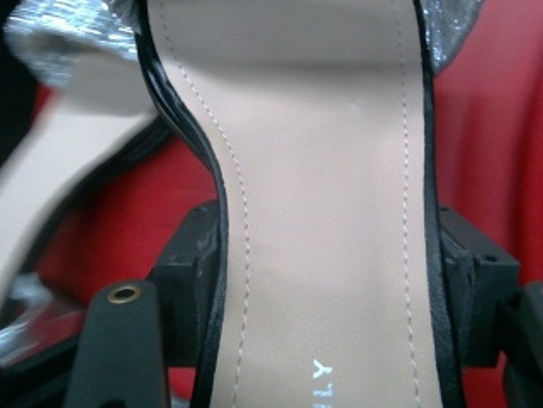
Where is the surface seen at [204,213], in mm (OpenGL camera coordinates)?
(-16, -2, -92)

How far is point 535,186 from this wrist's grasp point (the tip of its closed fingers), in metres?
0.071

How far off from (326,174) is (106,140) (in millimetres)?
128

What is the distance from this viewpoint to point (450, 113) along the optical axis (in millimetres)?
130

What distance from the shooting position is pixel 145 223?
0.599 feet

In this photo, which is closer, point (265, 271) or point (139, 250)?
point (265, 271)

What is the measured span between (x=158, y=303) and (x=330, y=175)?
0.150 ft

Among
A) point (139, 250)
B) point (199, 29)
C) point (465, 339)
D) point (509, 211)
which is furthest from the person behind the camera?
point (139, 250)

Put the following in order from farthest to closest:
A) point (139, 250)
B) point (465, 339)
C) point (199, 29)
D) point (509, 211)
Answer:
point (139, 250)
point (509, 211)
point (199, 29)
point (465, 339)

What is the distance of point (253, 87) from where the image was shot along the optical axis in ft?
0.302

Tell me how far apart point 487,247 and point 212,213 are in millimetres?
61

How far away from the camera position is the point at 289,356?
2.80 inches

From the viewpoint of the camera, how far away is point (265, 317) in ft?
0.244

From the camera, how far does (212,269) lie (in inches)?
3.02

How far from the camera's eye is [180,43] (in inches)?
3.67

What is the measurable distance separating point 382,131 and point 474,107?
62 millimetres

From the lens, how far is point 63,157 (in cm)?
17.7

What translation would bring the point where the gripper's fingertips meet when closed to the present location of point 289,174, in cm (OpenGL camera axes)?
(-0.9, 1.3, 2.5)

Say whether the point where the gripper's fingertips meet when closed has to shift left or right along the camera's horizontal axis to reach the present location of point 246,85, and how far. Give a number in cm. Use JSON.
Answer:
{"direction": "left", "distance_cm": 1.9}

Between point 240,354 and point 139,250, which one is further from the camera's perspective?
point 139,250

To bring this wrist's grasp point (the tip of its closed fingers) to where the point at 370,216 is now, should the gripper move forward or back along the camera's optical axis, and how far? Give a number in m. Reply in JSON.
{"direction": "back", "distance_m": 0.031}

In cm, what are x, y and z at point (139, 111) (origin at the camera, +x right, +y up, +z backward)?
(-6.0, 4.2, -17.1)

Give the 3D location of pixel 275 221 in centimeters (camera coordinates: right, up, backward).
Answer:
(0.1, -0.4, -8.2)

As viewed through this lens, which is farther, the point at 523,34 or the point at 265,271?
the point at 523,34

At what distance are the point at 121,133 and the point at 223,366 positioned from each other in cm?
13.4

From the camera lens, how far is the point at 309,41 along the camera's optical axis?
0.297 feet
